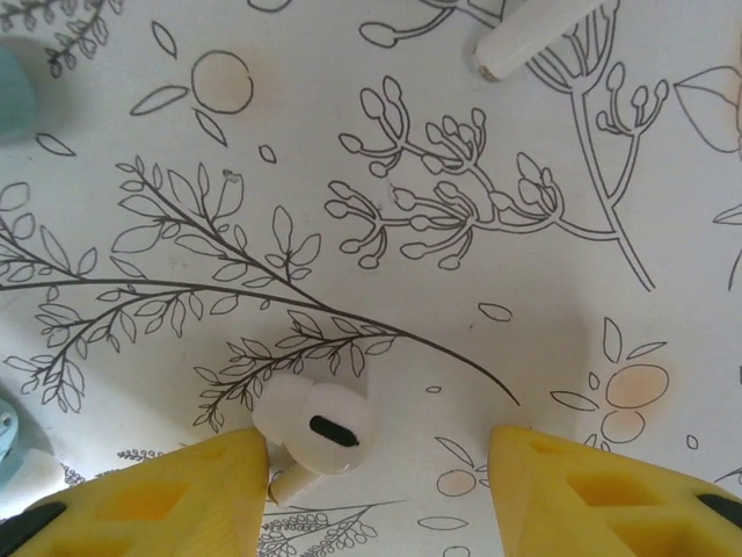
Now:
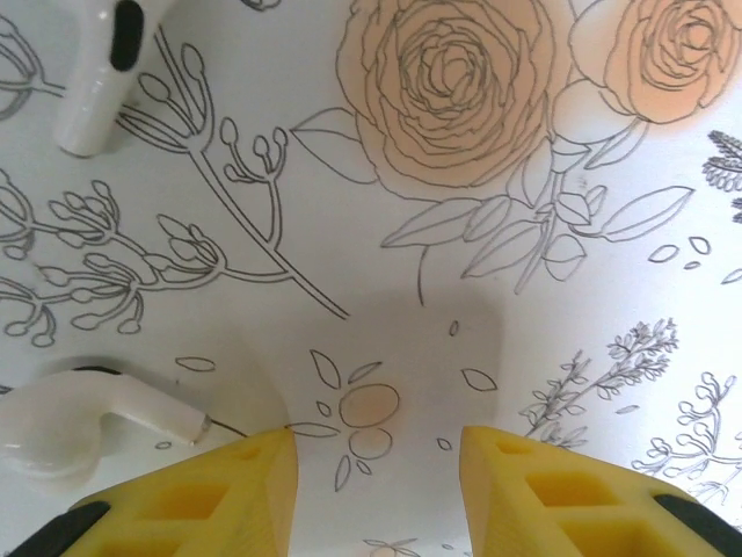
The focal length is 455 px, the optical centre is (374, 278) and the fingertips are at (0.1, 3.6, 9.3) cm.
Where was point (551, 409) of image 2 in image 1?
out of view
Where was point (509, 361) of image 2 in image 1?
out of view
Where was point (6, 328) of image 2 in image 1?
[341, 245]
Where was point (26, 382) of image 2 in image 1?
[337, 301]
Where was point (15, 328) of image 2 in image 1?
[350, 246]
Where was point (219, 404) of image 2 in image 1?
[499, 357]
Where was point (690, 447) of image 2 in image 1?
out of view
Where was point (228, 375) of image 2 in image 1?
[520, 329]
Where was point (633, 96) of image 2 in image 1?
out of view
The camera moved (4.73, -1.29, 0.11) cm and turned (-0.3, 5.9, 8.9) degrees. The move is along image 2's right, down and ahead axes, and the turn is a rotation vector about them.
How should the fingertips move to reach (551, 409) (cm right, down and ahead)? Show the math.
Same point in image 1: out of view, so can't triangulate
Estimated depth ≈ 10.5 cm
Right of the camera = (x − centre x) × depth / focal length = (551 − 374) × 10.5 / 455 = 4.1 cm
Down from the camera = (y − centre y) × depth / focal length = (409 − 278) × 10.5 / 455 = 3.0 cm
From the fingertips = (right, down, depth) − fingertips = (4.1, 3.0, 10.5) − (0.1, 3.6, 9.3) = (4.0, -0.6, 1.2) cm
Is that point where the fingertips would close? maybe
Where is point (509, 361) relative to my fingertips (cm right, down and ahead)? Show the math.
Same point in image 1: out of view, so can't triangulate
Estimated depth ≈ 9.8 cm
Right of the camera = (x − centre x) × depth / focal length = (509 − 374) × 9.8 / 455 = 2.9 cm
Down from the camera = (y − centre y) × depth / focal length = (361 − 278) × 9.8 / 455 = 1.8 cm
From the fingertips = (right, down, depth) − fingertips = (2.9, 1.8, 9.8) − (0.1, 3.6, 9.3) = (2.8, -1.8, 0.5) cm
Is that point where the fingertips would close? maybe
